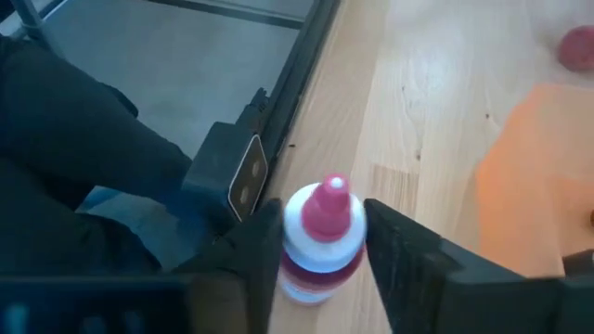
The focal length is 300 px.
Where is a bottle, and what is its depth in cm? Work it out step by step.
Position in the image: (325, 223)
Edges: (285, 237), (364, 242)
Apparent span = √((364 - 285)² + (242 - 237)²) = 79 px
Physical span ≈ 2.5 cm
Distance from the camera = focal length × physical span / apparent span = 300 × 2.5 / 79 = 9.5 cm
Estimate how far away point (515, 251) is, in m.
0.156
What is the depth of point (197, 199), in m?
0.147
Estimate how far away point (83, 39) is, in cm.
156.8
